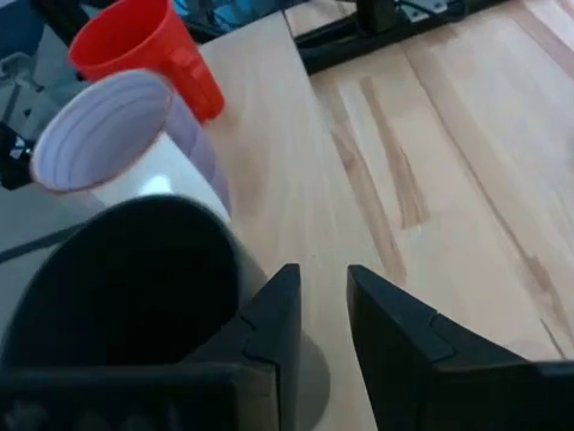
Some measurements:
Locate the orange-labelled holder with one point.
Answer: This photo doesn't show any orange-labelled holder.
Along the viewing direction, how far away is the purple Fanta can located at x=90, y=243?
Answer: No purple Fanta can in view, so I can't say.
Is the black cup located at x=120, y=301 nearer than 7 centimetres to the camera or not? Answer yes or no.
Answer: no
